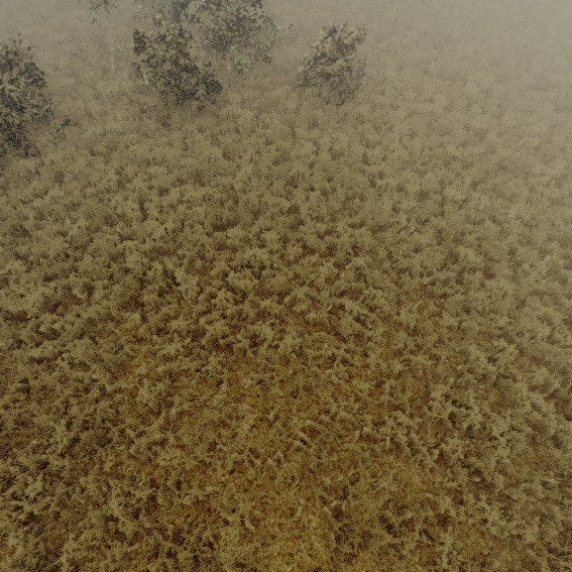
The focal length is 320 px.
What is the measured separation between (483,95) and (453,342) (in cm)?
1165

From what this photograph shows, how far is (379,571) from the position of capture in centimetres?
520

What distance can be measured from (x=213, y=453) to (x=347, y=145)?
10125 millimetres

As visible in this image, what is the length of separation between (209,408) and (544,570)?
20.6 ft

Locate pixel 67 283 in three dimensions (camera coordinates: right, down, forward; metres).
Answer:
(-5.41, -0.07, 7.83)

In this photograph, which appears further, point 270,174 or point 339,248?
point 270,174

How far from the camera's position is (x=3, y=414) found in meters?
6.04

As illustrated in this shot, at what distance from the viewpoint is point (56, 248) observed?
8.22 m

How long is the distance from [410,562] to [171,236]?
879cm

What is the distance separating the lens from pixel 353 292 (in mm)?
8223

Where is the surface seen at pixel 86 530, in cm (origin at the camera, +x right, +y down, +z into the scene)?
(-345, 424, 537)

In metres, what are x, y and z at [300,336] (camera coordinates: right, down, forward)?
(0.35, 1.20, 7.50)

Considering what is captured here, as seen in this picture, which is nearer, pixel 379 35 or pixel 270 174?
pixel 270 174

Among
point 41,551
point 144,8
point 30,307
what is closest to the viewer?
point 41,551

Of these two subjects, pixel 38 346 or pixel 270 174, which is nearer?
pixel 38 346

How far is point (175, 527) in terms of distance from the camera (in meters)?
5.43

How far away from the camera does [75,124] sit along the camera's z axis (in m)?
12.0

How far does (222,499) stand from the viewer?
5.68 meters

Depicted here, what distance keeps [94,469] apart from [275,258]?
5.84 m

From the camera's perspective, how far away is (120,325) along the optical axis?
7.52 meters

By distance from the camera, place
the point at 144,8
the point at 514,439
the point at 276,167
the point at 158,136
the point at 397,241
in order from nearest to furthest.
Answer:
the point at 514,439
the point at 397,241
the point at 276,167
the point at 158,136
the point at 144,8

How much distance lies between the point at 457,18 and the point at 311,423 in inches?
879

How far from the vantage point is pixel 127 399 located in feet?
21.7
